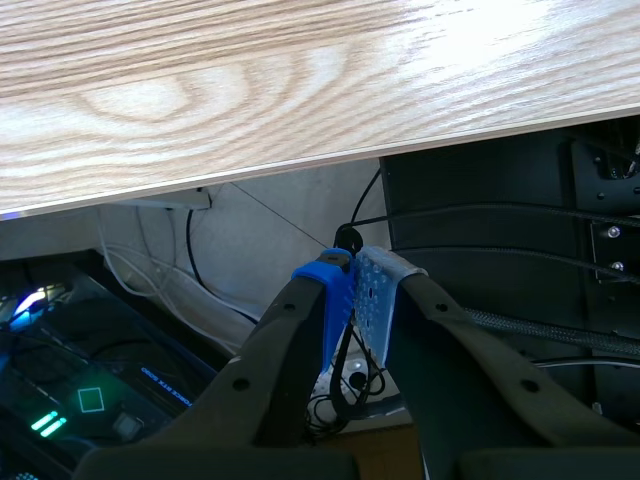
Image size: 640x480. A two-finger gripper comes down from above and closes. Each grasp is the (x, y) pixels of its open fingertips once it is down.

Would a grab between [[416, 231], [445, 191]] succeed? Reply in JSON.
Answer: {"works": false, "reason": "blocked"}

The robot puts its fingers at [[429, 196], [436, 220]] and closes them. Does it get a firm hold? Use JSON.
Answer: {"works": true}

